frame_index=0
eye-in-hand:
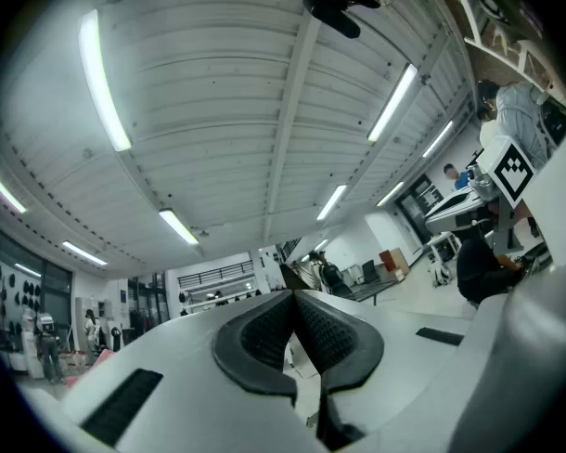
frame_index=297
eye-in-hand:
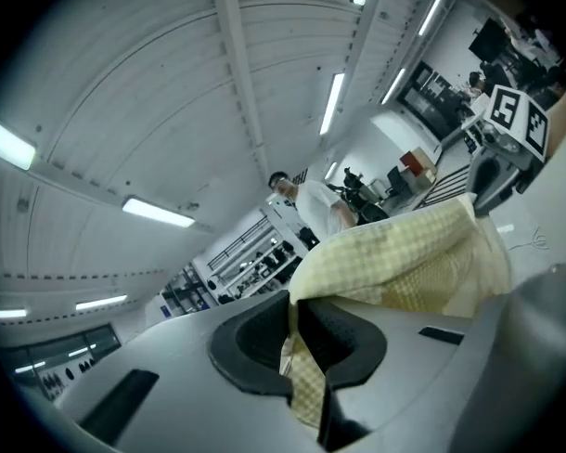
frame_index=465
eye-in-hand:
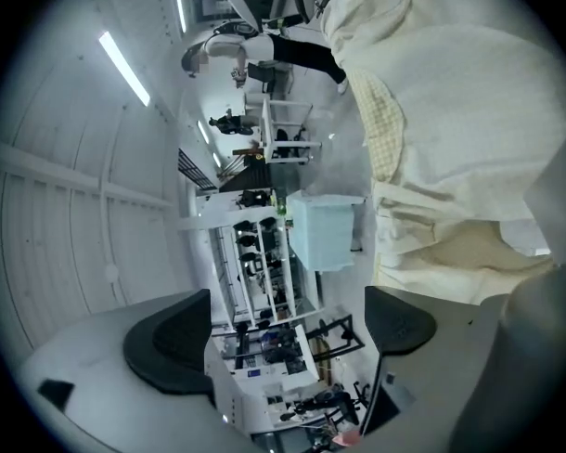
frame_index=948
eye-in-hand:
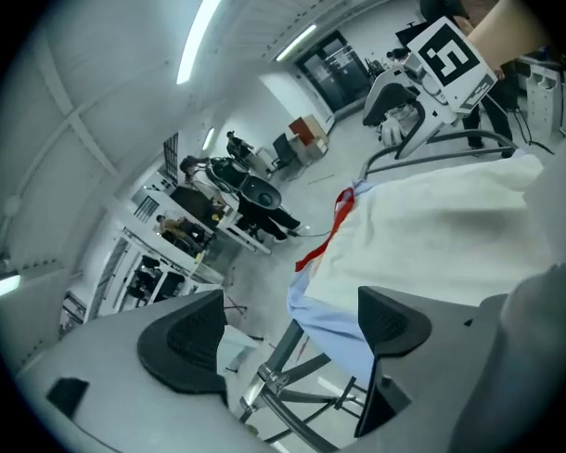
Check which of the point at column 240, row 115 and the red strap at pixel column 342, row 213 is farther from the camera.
The point at column 240, row 115

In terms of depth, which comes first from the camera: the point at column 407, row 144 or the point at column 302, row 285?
The point at column 407, row 144

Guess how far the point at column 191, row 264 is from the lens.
7.5 feet

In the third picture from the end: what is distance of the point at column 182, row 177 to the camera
5.6 feet

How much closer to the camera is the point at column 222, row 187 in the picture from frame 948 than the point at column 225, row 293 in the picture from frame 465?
3.5 feet

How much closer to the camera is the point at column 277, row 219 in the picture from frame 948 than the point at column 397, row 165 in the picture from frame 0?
4.5 feet

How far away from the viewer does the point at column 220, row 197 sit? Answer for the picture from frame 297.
9.1 feet

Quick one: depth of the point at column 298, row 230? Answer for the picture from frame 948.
6.3 feet

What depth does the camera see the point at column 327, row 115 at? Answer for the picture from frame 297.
6.3 feet

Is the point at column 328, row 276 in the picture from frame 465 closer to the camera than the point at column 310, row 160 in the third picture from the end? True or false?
True

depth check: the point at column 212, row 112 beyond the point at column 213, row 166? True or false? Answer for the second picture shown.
False

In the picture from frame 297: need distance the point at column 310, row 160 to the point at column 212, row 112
10.0 feet

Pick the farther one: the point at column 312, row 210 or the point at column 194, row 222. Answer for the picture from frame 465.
The point at column 194, row 222

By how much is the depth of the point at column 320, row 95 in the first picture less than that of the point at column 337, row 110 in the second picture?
2.8 feet

